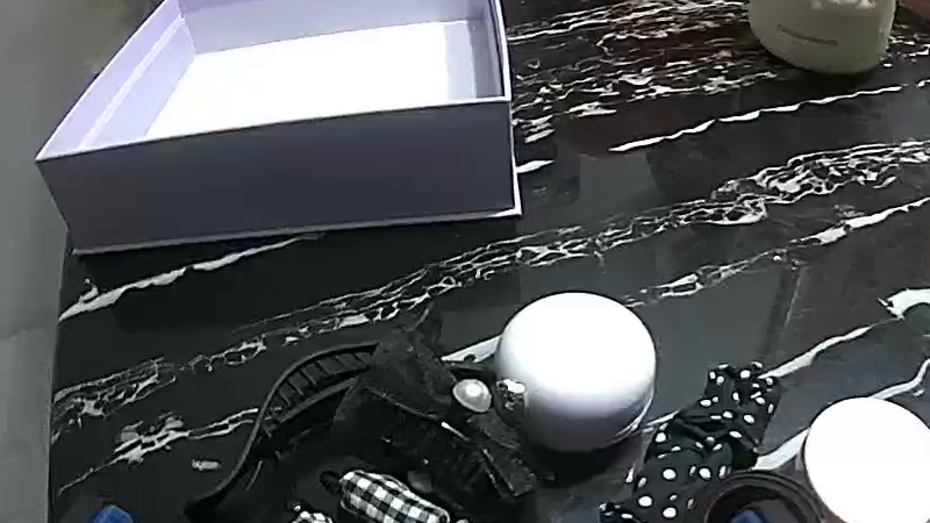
the depth move for the open lavender box at pixel (329, 90) to reach the white round case at pixel (578, 382), relative to the camera, is closer
In the image, the pink-white jar is, relative to the open lavender box at pixel (329, 90), on the right.
Compared with the open lavender box at pixel (329, 90), the polka-dot scrunchie sits to the right in the photo.
Moving the open lavender box at pixel (329, 90) over to the white round case at pixel (578, 382) requires a horizontal shift in the frame to the right.
the on-screen vertical direction for getting the white round case at pixel (578, 382) to the pink-white jar is down
the depth move for the open lavender box at pixel (329, 90) to reach the pink-white jar, relative to the camera, is closer
Toward the open lavender box at pixel (329, 90), the polka-dot scrunchie must move in the image in this vertical direction: up.
